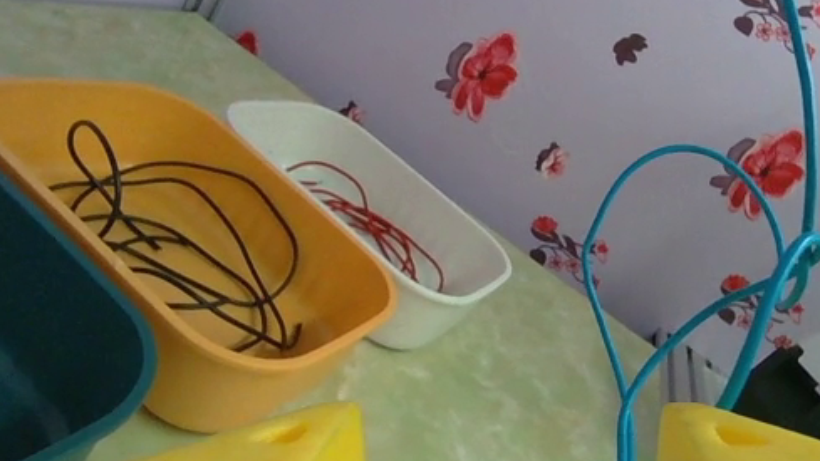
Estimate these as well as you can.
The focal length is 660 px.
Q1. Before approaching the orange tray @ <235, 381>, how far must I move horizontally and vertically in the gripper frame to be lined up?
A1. Move the gripper 5.0 inches to the left and 6.0 inches down.

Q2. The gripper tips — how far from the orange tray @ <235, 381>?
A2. Looks like 9.8 inches.

